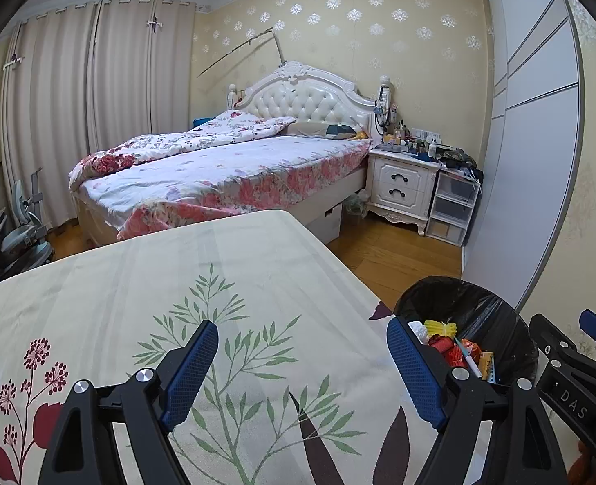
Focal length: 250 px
(1) Work out how far pixel (438, 283) is from the camera's viewpoint. Give it in mm. Roughly is fine.
Solution: 403
(2) Where along the depth axis is pixel (460, 221), counting from the camera? Give it in mm. Roughly is fine.
Solution: 1574
(3) From this vantage point, how far off is pixel (221, 258)? Give it in mm. Roughly is fine.
Solution: 343
(4) Pixel (255, 367) is how far from the camera? Give it in mm. Roughly is fine.
Solution: 195
(5) Give the 3D distance separating pixel (438, 283) and pixel (460, 221). Give it in mm. Roughly is fine.
Solution: 1520
(6) What's the range from the camera to pixel (436, 288)? Give it in mm. Roughly is fine.
Solution: 405
